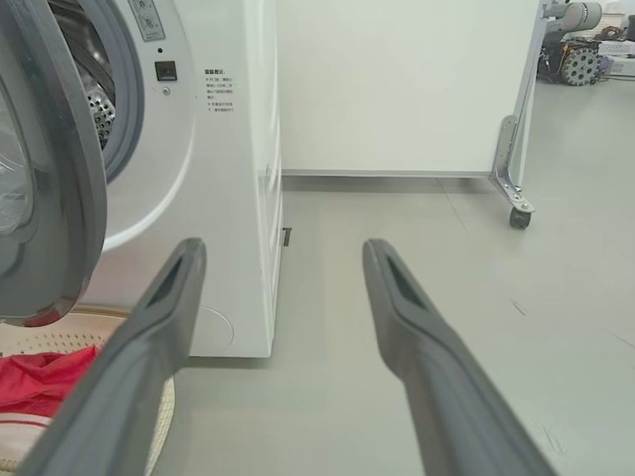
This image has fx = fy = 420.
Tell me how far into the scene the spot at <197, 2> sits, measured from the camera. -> 15.7 in.
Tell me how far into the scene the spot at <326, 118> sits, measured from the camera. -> 42.8 in.
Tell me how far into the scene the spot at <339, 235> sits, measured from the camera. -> 40.8 in.
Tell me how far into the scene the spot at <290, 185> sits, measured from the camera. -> 50.4 in.
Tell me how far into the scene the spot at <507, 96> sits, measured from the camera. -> 42.0 in.
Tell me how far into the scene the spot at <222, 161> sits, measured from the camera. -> 18.8 in.
